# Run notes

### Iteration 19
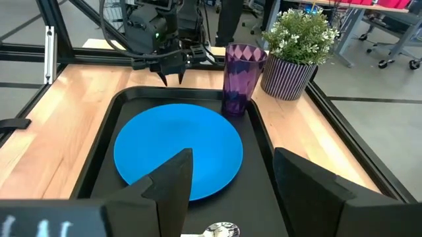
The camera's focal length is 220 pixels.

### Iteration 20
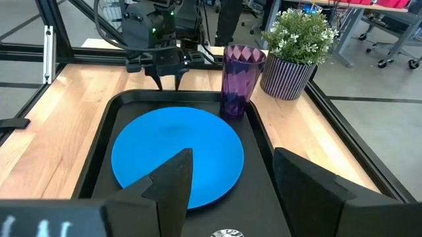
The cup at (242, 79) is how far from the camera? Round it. 0.44 m
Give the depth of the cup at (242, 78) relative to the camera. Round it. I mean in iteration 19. 0.44 m
